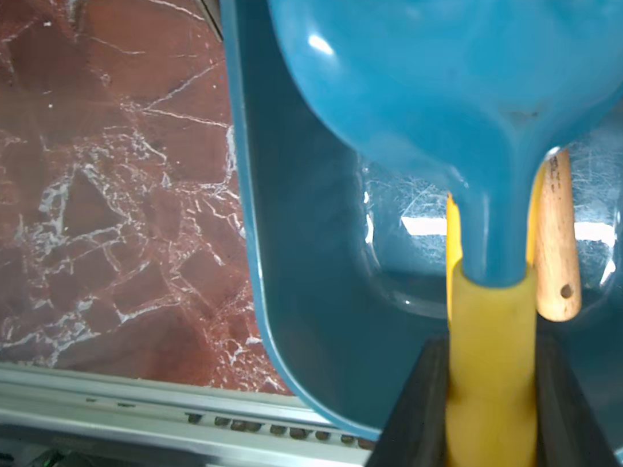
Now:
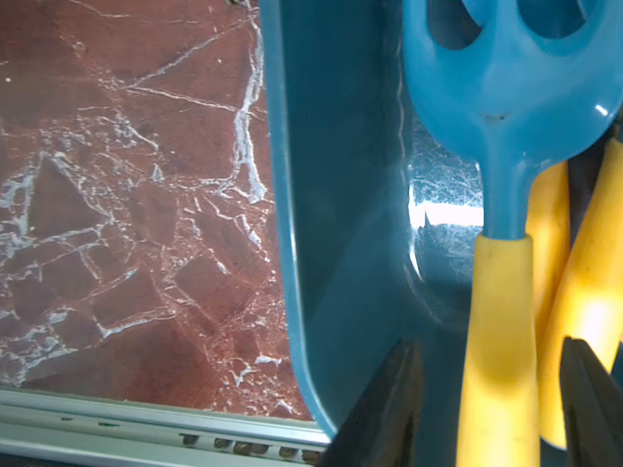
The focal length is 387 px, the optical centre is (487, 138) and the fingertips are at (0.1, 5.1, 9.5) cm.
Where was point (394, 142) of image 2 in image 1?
[349, 150]
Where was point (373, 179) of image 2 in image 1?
[331, 182]
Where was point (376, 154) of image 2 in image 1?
[334, 161]
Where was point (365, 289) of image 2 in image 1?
[327, 275]
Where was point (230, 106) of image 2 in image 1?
[223, 123]
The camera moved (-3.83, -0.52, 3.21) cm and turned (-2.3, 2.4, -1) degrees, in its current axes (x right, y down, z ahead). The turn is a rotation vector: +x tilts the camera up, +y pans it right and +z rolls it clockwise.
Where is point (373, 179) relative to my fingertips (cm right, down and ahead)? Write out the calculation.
Match in image 1: (331, 182)
Lens distortion: small
With the camera's turn undone = (331, 182) rotated by (2.3, -2.4, 1) degrees = (312, 164)
Shift in x = 312 - 373 = -61 px
Pixels from centre = 312 - 487 = -175 px
Depth = (focal length * move right - pixels from centre * move ahead) / shift = (387 * (-3.83) - (-175) * 3.21) / (-61) = (-1482.21 - (-561.75)) / (-61) = -920.46 / (-61) = 15.1 cm
Right of the camera = (x - centre x) * depth / focal length = (373 - 487) * 15.1 / 387 = -4.4 cm
Down from the camera = (y - centre y) * depth / focal length = (179 - 138) * 15.1 / 387 = 1.6 cm
Offset = (right, down, depth) - fingertips = (-4.4, 1.6, 15.1) - (0.1, 5.1, 9.5) = (-4.5, -3.5, 5.6) cm
Would the fingertips close on that exact spot? no
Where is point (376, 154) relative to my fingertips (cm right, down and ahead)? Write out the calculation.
Match in image 1: (334, 161)
Lens distortion: small
With the camera's turn undone = (334, 161) rotated by (2.3, -2.4, 1) degrees = (315, 143)
Shift in x = 315 - 376 = -61 px
Pixels from centre = 315 - 487 = -172 px
Depth = (focal length * move right - pixels from centre * move ahead) / shift = (387 * (-3.83) - (-172) * 3.21) / (-61) = (-1482.21 - (-552.12)) / (-61) = -930.09 / (-61) = 15.2 cm
Right of the camera = (x - centre x) * depth / focal length = (376 - 487) * 15.2 / 387 = -4.4 cm
Down from the camera = (y - centre y) * depth / focal length = (154 - 138) * 15.2 / 387 = 0.6 cm
Offset = (right, down, depth) - fingertips = (-4.4, 0.6, 15.2) - (0.1, 5.1, 9.5) = (-4.5, -4.5, 5.7) cm
Would the fingertips close on that exact spot? no
